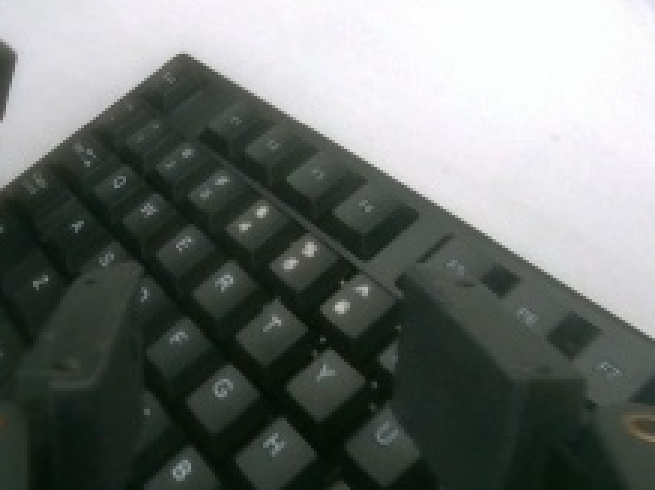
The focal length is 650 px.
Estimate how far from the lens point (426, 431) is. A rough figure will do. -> 4 inches.
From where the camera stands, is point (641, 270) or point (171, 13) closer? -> Point (641, 270).
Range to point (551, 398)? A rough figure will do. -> 3 inches.
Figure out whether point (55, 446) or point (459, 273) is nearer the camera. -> Point (55, 446).
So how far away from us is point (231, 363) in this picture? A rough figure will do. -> 6 inches.
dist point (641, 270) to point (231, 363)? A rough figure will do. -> 4 inches.
